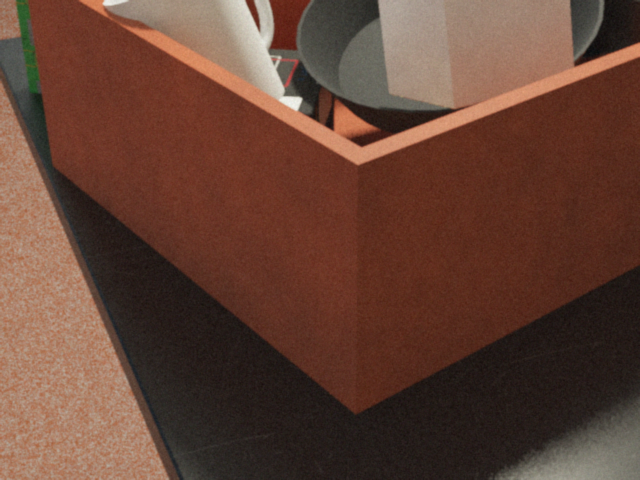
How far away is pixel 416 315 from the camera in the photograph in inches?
27.19

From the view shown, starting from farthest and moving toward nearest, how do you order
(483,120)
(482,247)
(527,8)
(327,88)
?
(327,88) > (527,8) > (482,247) > (483,120)

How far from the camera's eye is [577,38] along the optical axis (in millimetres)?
904

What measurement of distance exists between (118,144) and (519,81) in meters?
0.290

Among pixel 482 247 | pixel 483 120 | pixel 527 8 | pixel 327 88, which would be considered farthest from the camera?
pixel 327 88

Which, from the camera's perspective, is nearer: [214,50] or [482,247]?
[482,247]

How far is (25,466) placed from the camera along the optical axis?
5.358ft

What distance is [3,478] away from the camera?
1613mm

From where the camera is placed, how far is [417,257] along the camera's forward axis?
66.8 centimetres

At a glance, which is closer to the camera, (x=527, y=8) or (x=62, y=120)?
(x=527, y=8)

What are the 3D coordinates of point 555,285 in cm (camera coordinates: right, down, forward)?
(15.7, 3.0, 77.1)

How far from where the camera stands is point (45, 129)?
3.351 feet

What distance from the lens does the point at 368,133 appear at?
1.002 meters

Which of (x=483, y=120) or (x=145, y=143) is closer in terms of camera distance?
(x=483, y=120)

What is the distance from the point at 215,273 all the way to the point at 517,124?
0.769 feet

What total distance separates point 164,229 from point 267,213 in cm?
15.1

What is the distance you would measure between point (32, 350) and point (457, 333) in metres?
1.266

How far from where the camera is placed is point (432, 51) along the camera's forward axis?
78.2 centimetres

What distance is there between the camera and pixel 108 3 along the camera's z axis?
79.7 centimetres

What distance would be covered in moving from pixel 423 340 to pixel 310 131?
0.508ft

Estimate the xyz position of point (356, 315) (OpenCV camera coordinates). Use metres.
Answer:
(0.021, 0.043, 0.656)

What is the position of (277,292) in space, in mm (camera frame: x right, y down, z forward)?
(-27, 33, 723)

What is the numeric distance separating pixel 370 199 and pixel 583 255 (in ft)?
0.716
